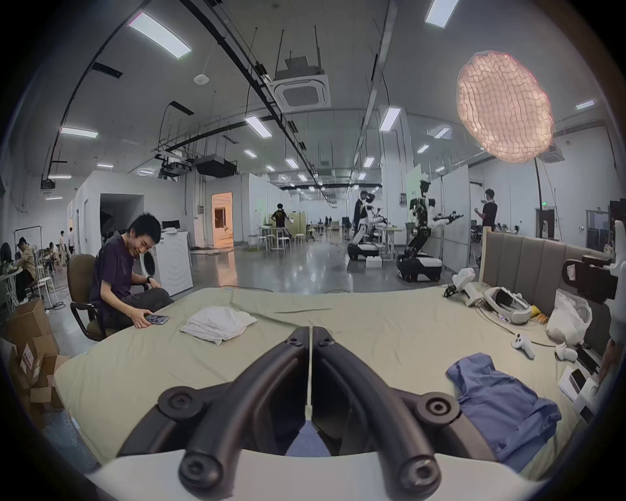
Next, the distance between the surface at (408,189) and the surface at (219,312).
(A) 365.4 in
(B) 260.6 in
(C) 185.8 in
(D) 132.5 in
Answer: C
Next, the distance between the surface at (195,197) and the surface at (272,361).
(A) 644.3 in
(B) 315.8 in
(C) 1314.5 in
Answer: B
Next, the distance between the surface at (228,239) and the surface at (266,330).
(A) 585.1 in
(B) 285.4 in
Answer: B
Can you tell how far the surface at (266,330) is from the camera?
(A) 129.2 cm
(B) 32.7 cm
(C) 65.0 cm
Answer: C
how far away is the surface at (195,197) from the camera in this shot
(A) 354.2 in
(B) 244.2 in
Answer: B
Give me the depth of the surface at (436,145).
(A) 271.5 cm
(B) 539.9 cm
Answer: B
